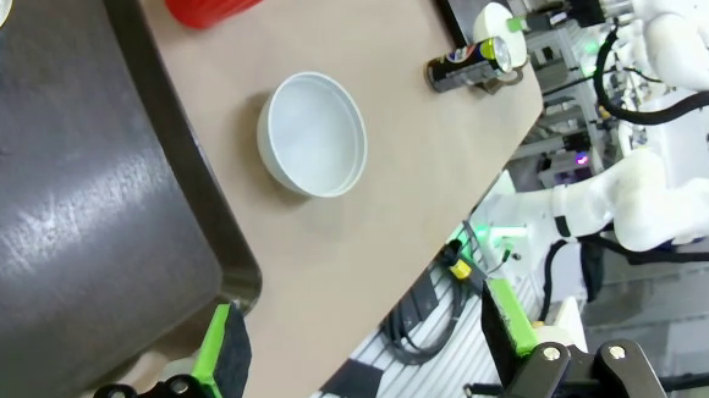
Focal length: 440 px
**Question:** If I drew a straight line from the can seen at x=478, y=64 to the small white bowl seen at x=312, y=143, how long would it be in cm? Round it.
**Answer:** 26

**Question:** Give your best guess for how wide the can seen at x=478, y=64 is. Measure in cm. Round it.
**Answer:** 5

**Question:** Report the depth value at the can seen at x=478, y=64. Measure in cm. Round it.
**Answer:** 55

